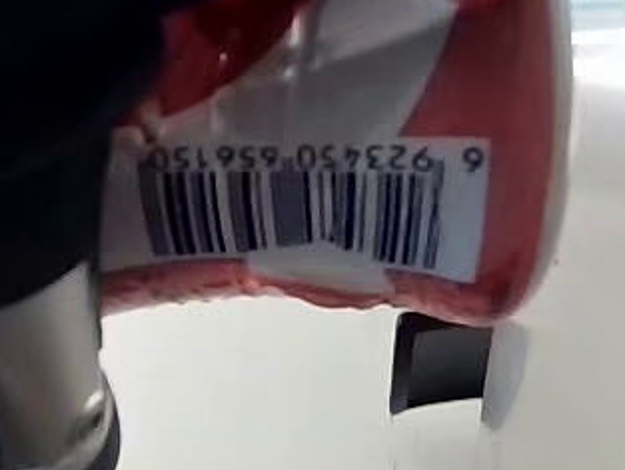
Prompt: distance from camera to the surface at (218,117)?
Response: Maybe 9.0 cm.

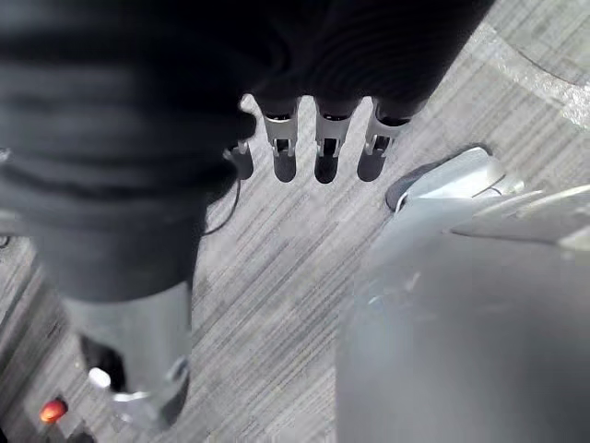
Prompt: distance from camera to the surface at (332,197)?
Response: Maybe 57.2 cm.

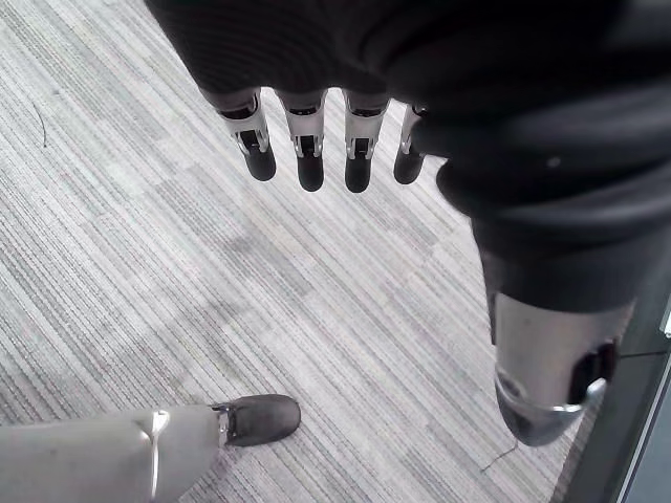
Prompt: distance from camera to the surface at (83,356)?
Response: Maybe 47.9 cm.

